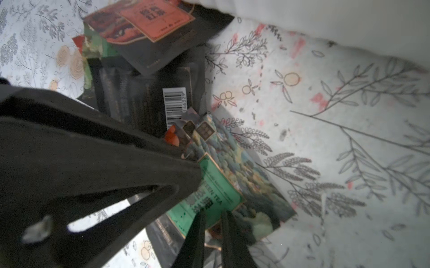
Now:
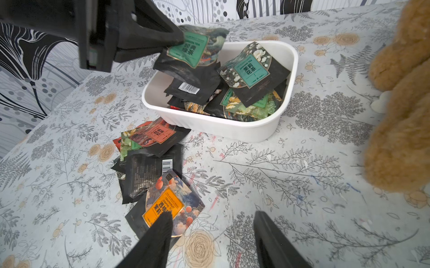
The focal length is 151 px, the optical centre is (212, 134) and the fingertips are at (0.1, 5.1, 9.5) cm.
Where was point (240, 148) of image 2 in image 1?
[389, 87]
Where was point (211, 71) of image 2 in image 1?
out of view
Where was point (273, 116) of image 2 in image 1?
out of view
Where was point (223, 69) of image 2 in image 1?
out of view
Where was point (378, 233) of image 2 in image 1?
out of view
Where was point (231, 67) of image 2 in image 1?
out of view
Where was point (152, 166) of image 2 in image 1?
[143, 103]
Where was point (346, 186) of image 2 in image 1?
out of view
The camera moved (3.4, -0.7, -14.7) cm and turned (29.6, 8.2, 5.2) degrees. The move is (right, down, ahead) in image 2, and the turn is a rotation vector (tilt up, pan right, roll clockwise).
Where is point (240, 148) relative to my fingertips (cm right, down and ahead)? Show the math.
Match in image 1: (389, 87)
Lens distortion: small
Without the rotation = (389, 87) rotated by (-29.6, -8.2, -5.2) degrees = (339, 155)
Parallax in x = 339 - 240 = 99 px
Pixels from centre = 339 - 212 = 127 px
Depth = (focal length × move right - pixels from centre × move ahead) / parallax = (151 × 3.4 - 127 × (-14.7)) / 99 = (513.4 - (-1866.9)) / 99 = 2380.3 / 99 = 24.0 cm
Right of the camera ≈ 4.3 cm
Down from the camera ≈ 2.2 cm
Offset = (right, down, depth) - fingertips = (4.3, 2.2, 24.0) - (0.1, 5.1, 9.5) = (4.2, -2.9, 14.5) cm
Between the fingers? no
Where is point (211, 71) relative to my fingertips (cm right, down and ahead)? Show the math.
Match in image 1: out of view, so can't triangulate
Estimated depth ≈ 25.1 cm
Right of the camera ≈ -0.3 cm
Down from the camera ≈ -9.8 cm
Offset = (right, down, depth) - fingertips = (-0.3, -9.8, 25.1) - (0.1, 5.1, 9.5) = (-0.4, -14.9, 15.6) cm
Between the fingers? no
